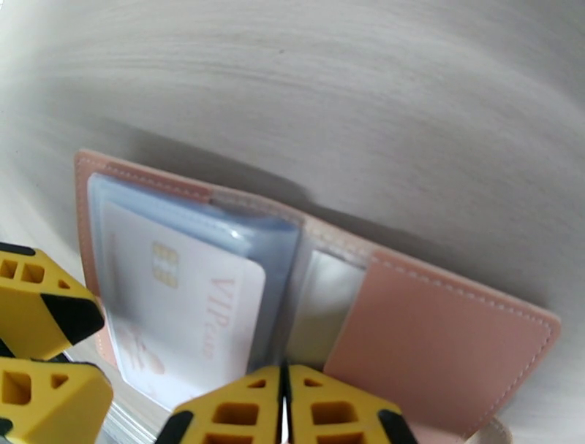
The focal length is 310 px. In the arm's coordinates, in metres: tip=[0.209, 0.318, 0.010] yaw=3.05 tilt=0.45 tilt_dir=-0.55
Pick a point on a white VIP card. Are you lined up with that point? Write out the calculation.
White VIP card: pixel (181, 298)
Where the gripper would land: (300, 376)
Error right in the picture ≈ -0.026 m
Error up in the picture ≈ 0.032 m
Picture right, in the arm's axes = (cos(yaw), sin(yaw)) = (cos(3.05), sin(3.05)) = (-0.996, 0.091)
Picture up, in the arm's axes = (-sin(yaw), cos(yaw)) = (-0.091, -0.996)
Move = error right × picture right + error up × picture up = -0.026 × (-0.996, 0.091) + 0.032 × (-0.091, -0.996) = (0.023, -0.034) m
Target = tip + move = (0.209, 0.318) + (0.023, -0.034) = (0.232, 0.284) m
Distance to move = √(0.023² + (-0.034)²) = 0.041 m
Lined up (within 0.02 m)? 0.041 ≥ 0.02, so no
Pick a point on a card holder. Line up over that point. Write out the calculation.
Card holder: pixel (423, 341)
Where the gripper would land: (300, 376)
Error right in the picture ≈ 0.035 m
Error up in the picture ≈ 0.026 m
Picture right, in the arm's axes = (cos(yaw), sin(yaw)) = (cos(3.05), sin(3.05)) = (-0.996, 0.091)
Picture up, in the arm's axes = (-sin(yaw), cos(yaw)) = (-0.091, -0.996)
Move = error right × picture right + error up × picture up = 0.035 × (-0.996, 0.091) + 0.026 × (-0.091, -0.996) = (-0.037, -0.023) m
Target = tip + move = (0.209, 0.318) + (-0.037, -0.023) = (0.172, 0.295) m
Distance to move = √((-0.037)² + (-0.023)²) = 0.044 m
Lined up to begin with (within 0.02 m)? 0.044 ≥ 0.02, so no
